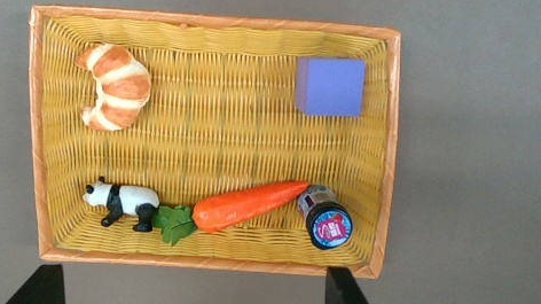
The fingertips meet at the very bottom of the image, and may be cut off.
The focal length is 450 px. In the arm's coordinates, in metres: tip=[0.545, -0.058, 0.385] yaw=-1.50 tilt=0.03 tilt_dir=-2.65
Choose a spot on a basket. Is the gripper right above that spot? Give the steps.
Basket: at (220, 126)
Where the gripper would land: (210, 140)
Offset right in the picture ≈ 0.013 m
Offset up in the picture ≈ 0.016 m
Picture right, in the arm's axes = (cos(yaw), sin(yaw)) = (cos(-1.50), sin(-1.50)) = (0.071, -0.997)
Picture up, in the arm's axes = (-sin(yaw), cos(yaw)) = (0.997, 0.071)
Move = offset right · picture right + offset up · picture up = 0.013 · (0.071, -0.997) + 0.016 · (0.997, 0.071) = (0.017, -0.012) m
Target = tip + move = (0.545, -0.058) + (0.017, -0.012) = (0.562, -0.070) m
Distance to move = √(0.017² + (-0.012)²) = 0.021 m
Lined up (within 0.02 m)? 0.021 ≥ 0.02, so no
